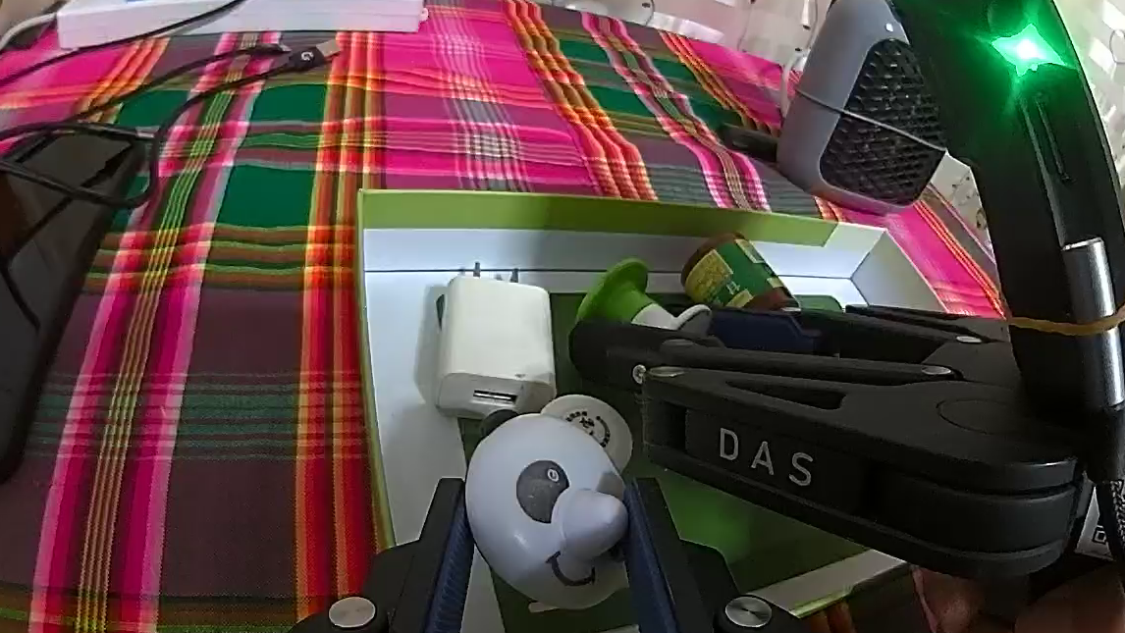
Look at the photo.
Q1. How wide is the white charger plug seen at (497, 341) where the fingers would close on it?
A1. approximately 0.032 metres

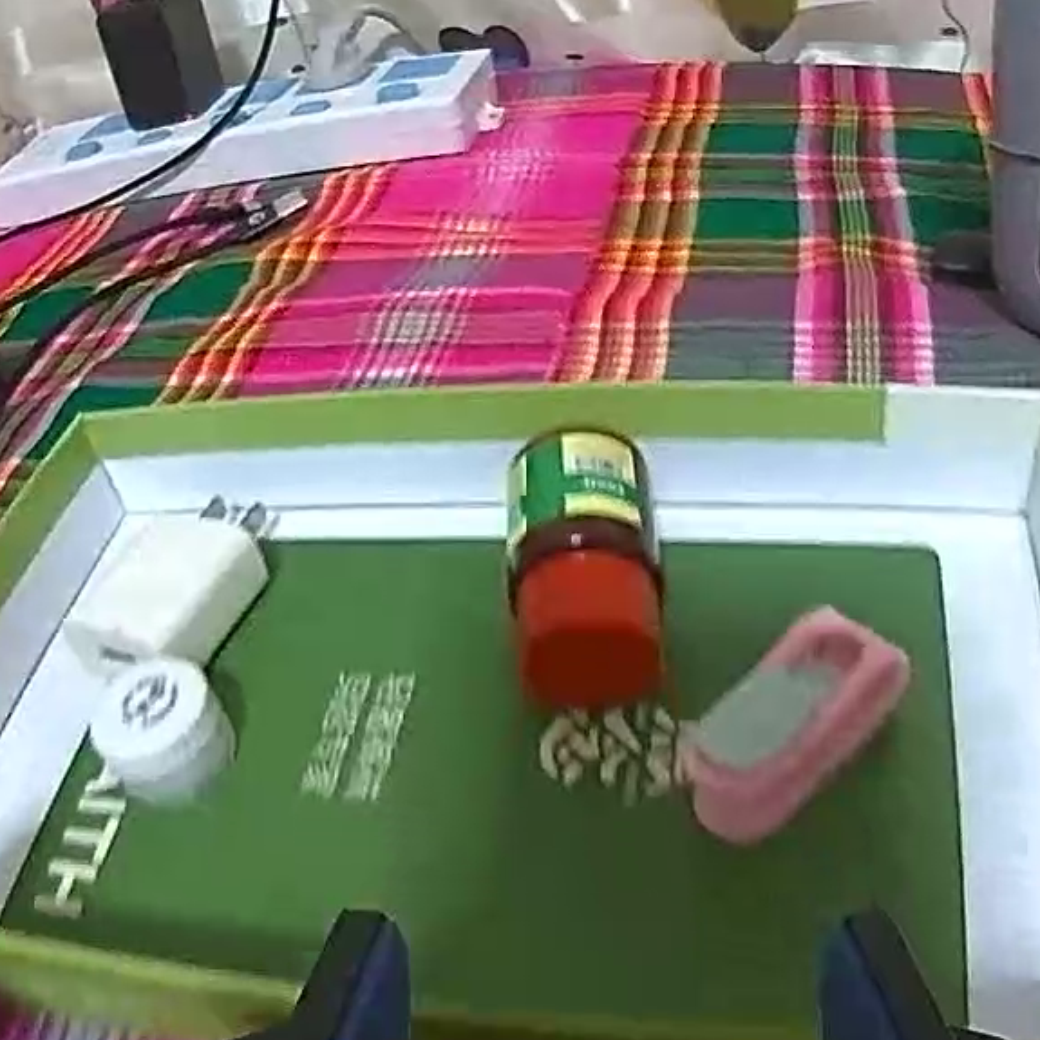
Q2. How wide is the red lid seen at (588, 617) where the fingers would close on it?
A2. approximately 0.026 metres

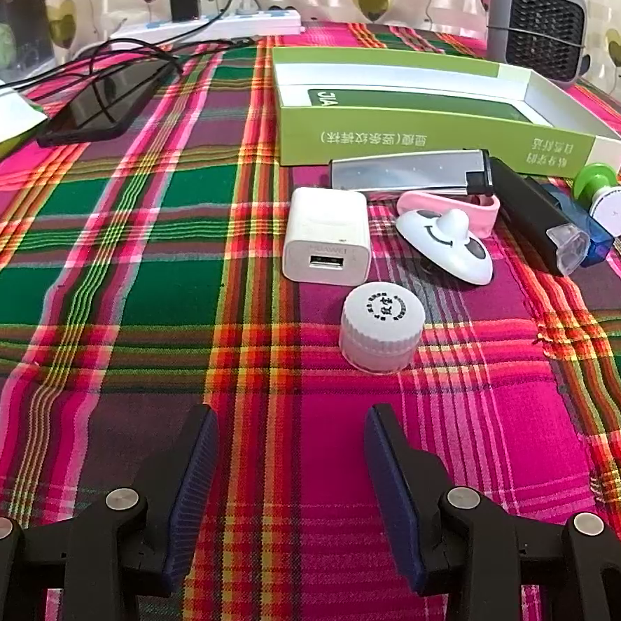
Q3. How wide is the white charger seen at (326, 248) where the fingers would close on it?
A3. approximately 0.031 metres

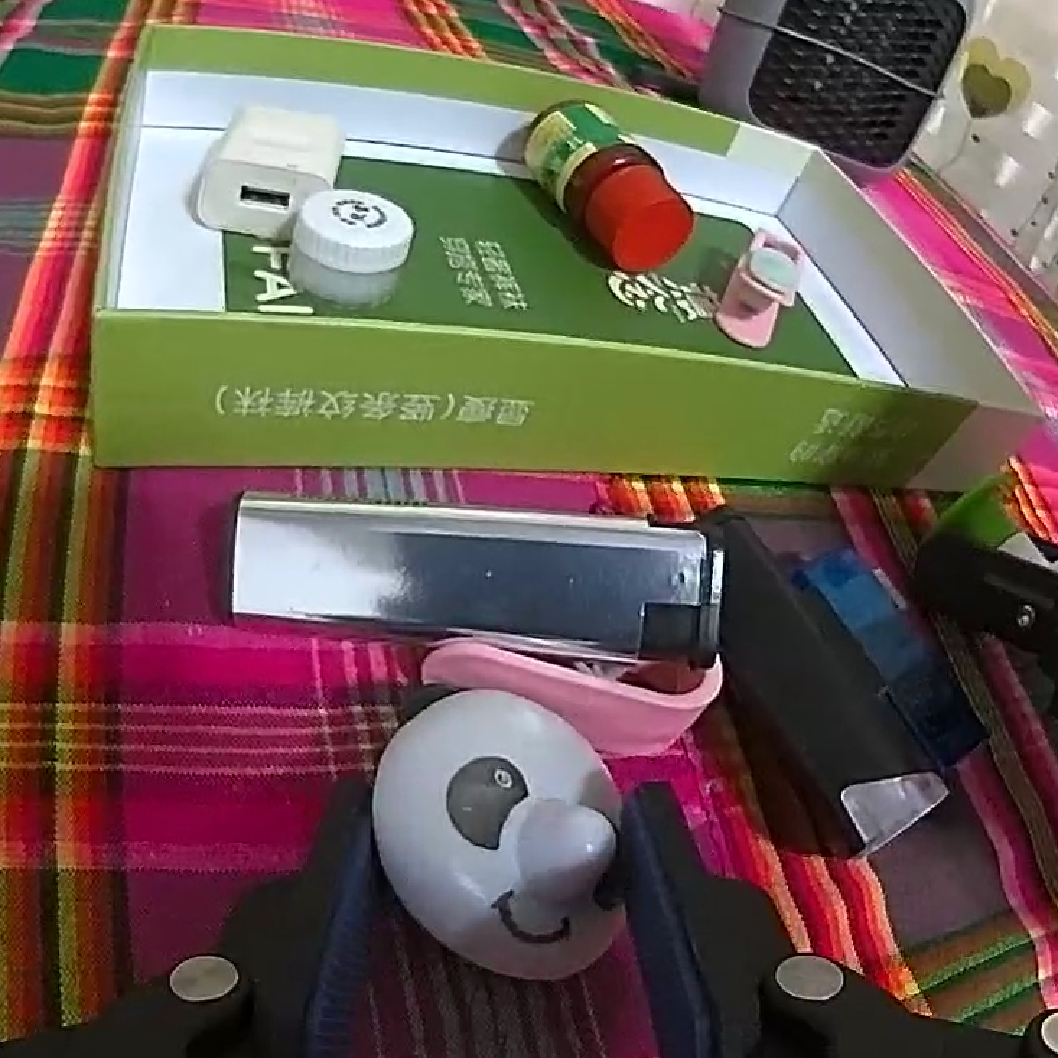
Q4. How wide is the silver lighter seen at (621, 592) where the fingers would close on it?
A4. approximately 0.019 metres

